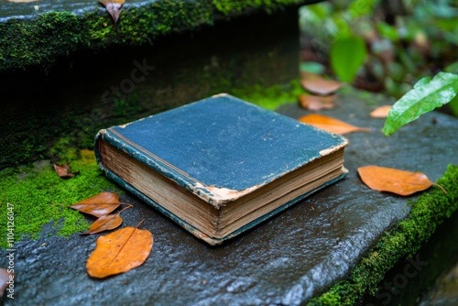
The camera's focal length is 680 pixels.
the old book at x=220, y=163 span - 0.20 m.
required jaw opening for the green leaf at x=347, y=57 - 0.05 m.
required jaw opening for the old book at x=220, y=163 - 0.12 m.
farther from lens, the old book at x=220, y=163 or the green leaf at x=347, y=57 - The green leaf.
